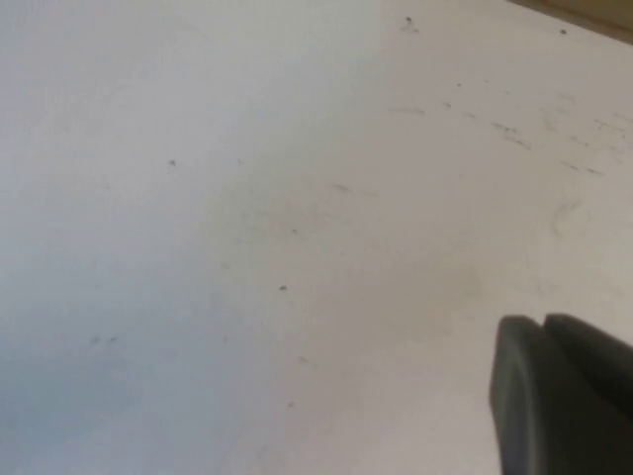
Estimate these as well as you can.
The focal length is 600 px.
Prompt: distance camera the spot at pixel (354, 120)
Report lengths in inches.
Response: 16 inches.

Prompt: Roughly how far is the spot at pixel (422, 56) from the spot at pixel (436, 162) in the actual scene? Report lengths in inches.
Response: 3 inches.

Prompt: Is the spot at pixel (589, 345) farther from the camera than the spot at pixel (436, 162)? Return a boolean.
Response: False

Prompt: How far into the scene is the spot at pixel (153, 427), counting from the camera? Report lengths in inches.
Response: 13 inches.

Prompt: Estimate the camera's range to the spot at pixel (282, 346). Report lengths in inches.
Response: 13 inches.

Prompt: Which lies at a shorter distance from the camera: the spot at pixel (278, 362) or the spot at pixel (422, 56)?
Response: The spot at pixel (278, 362).

